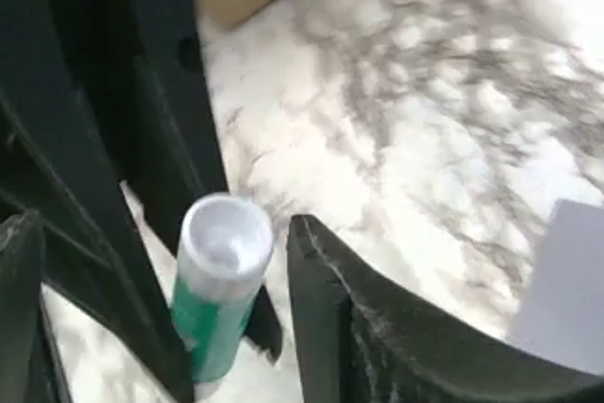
[request] Sideways distance, fingertips to the glue stick at (219,288), in centimetres? Round it. Don't use digits.
[reply] Right by one centimetre
